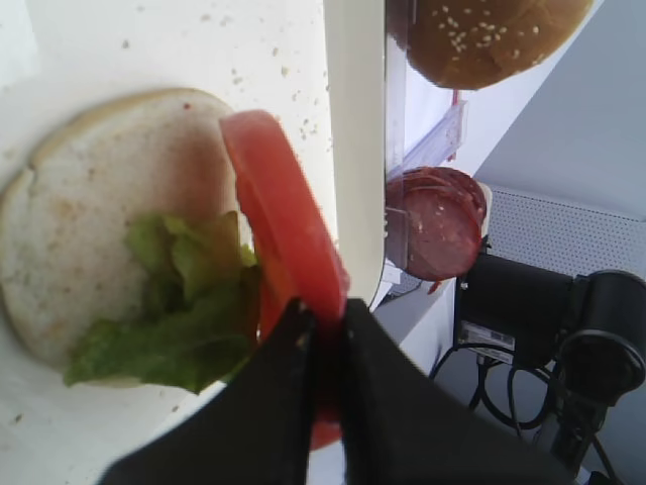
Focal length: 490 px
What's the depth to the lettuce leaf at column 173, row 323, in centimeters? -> 13.0 cm
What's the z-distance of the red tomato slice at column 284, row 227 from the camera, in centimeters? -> 10.5 cm
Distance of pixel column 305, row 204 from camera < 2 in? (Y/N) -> N
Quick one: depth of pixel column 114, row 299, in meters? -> 0.132 m
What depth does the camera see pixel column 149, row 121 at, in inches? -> 5.0 in
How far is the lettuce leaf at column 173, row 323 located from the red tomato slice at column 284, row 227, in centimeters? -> 4.8 cm
